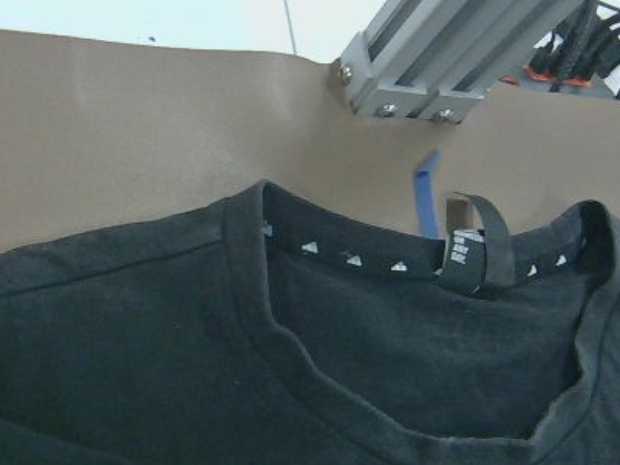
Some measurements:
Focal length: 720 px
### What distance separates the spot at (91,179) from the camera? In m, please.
0.281 metres

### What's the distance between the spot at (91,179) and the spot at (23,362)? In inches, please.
3.1 inches

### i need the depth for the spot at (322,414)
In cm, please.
27.2 centimetres

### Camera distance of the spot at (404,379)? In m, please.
0.298 metres

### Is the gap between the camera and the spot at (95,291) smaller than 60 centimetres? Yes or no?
Yes

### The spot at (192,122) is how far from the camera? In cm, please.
31.1 centimetres

